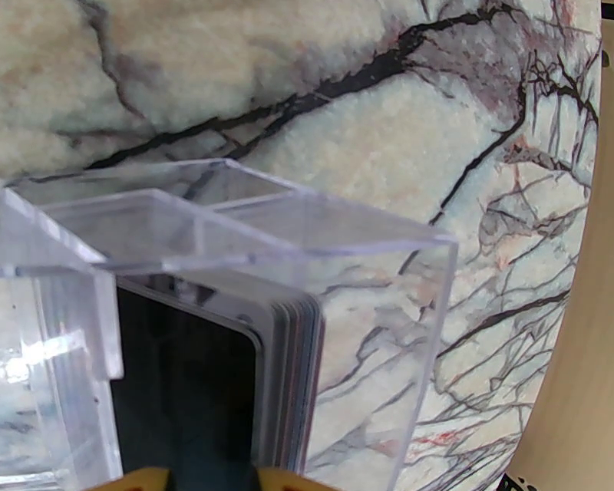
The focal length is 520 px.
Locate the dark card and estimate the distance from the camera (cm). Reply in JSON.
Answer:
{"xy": [188, 392], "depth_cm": 9.3}

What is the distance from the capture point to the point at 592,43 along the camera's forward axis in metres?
0.218

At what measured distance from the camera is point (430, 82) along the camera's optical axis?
166mm

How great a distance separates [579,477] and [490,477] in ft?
0.356

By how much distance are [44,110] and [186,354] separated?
0.068 metres

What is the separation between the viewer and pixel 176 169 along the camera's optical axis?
132 millimetres

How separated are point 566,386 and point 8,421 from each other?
39.2cm

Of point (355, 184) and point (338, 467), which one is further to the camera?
point (338, 467)

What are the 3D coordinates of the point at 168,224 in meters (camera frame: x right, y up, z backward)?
(-0.026, 0.004, -0.094)

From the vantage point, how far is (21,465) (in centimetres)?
14.0

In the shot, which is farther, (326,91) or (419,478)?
(419,478)

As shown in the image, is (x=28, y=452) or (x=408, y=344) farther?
(x=408, y=344)

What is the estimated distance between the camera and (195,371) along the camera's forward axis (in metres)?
0.090

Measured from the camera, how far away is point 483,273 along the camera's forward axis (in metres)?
0.221

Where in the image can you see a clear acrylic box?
(4, 293)

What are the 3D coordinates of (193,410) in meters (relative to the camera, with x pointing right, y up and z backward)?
(-0.021, -0.032, -0.093)

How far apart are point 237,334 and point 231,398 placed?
0.54 inches

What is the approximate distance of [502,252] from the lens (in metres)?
0.223

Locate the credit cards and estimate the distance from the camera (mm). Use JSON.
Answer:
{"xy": [295, 377], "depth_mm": 88}

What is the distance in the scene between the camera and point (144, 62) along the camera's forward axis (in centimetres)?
11.7
